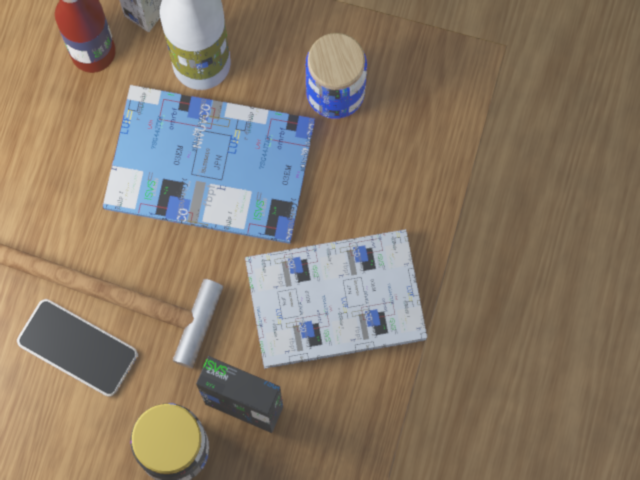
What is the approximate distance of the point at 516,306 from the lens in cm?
310.3

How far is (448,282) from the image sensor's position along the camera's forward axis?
311.3 centimetres

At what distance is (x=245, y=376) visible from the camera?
2045 millimetres

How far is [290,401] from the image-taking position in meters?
2.212

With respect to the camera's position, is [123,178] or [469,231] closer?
[123,178]

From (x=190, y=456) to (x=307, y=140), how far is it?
451 millimetres

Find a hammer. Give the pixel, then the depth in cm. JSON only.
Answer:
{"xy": [128, 298], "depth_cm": 221.7}

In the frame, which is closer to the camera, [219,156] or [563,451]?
[219,156]

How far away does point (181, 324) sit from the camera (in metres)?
2.213

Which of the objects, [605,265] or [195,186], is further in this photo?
[605,265]

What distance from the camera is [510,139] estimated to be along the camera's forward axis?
124.96 inches

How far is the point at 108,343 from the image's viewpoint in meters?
2.221

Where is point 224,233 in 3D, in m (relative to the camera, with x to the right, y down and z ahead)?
(-0.122, -0.008, 2.263)

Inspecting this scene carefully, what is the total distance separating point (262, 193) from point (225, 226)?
6.4 cm

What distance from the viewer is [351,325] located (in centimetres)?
221.8

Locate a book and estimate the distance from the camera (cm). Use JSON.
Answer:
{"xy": [335, 298], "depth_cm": 222.6}

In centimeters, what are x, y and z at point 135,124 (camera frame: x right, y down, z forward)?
(-23.9, -14.9, 228.6)

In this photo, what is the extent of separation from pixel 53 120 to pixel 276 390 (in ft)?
1.679

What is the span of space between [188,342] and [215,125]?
0.289 metres
